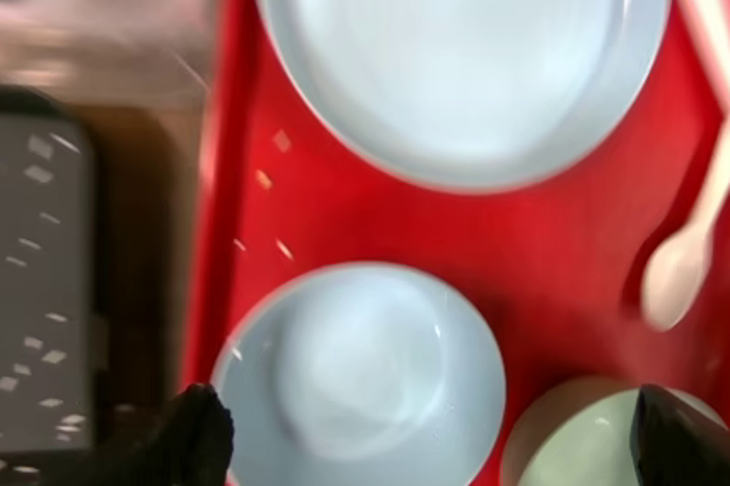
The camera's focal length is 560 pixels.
need to line the fingers up with the red serving tray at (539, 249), which way, left or right?

right

From the wrist camera view, how far is the pale blue bowl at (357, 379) from the fingertips?

approximately 183 mm

What's the approach distance from the fingertips to the red serving tray?

approximately 177 mm

